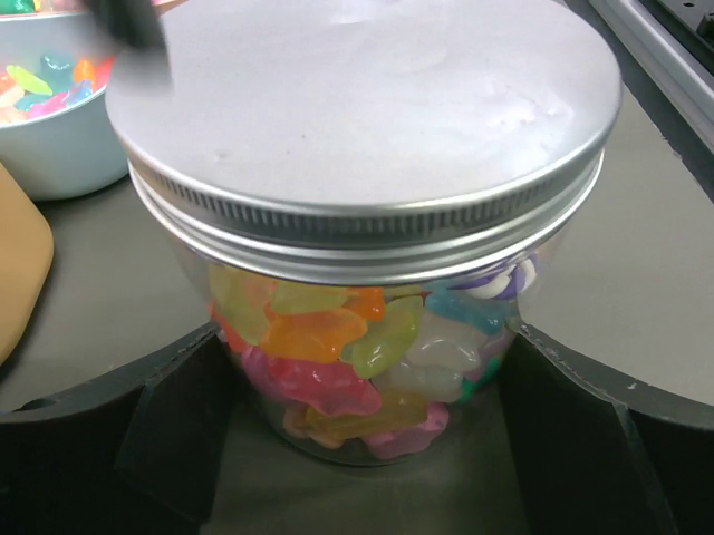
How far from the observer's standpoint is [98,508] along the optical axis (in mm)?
71

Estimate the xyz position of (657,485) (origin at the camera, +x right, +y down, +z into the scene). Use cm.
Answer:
(4.2, 3.1, 6.2)

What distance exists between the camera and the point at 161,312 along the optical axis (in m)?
0.159

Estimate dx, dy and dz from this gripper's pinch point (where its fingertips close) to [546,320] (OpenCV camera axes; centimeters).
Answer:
(6.4, -0.1, 0.5)

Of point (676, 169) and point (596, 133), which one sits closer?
point (596, 133)

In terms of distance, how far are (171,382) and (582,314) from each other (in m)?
0.136

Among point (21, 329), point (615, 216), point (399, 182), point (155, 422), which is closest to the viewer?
point (399, 182)

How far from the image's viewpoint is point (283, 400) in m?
0.099

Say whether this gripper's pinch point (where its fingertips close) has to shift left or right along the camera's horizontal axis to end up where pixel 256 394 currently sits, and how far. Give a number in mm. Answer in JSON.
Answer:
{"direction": "left", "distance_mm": 28}

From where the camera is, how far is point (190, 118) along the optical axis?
0.064 meters

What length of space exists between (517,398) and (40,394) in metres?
0.149

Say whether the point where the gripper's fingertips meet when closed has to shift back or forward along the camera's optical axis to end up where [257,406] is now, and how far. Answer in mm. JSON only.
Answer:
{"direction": "back", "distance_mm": 25}

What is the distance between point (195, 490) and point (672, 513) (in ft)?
0.322

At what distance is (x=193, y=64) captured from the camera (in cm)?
7.2

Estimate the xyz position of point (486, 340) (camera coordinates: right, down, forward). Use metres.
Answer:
(0.025, 0.015, 0.089)

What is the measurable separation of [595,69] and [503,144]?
25mm

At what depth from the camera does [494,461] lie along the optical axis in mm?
126

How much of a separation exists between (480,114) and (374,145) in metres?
0.017

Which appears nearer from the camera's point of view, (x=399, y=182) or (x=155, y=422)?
(x=399, y=182)

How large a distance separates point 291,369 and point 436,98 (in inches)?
2.18

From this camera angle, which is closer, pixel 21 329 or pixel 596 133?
pixel 596 133

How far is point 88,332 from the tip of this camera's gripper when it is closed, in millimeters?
100

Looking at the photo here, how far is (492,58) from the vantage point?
0.236 feet

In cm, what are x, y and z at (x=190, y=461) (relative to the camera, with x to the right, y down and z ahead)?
(-4.1, 4.6, 10.3)

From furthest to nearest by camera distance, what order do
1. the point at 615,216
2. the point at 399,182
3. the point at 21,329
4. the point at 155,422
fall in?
the point at 615,216, the point at 21,329, the point at 155,422, the point at 399,182

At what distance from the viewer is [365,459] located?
0.392 ft

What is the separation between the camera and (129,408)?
0.077 m
